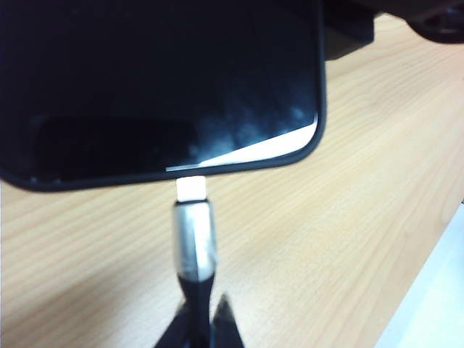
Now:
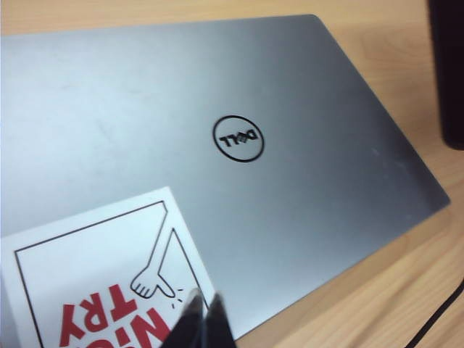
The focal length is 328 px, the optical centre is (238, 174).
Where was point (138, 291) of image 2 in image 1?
out of view
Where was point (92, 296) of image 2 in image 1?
out of view
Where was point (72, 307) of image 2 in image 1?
out of view
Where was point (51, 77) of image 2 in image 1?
out of view
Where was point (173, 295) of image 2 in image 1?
out of view
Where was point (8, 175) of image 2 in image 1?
out of view
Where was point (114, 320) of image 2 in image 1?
out of view
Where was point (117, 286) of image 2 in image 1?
out of view
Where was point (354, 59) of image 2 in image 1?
out of view
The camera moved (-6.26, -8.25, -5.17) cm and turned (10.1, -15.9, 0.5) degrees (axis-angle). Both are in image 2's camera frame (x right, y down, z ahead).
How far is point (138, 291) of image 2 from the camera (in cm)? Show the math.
Same point in image 1: out of view, so can't triangulate
Depth by eye ≈ 17.1 cm
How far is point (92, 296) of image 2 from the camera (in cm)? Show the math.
Same point in image 1: out of view, so can't triangulate
Depth by eye ≈ 16.3 cm
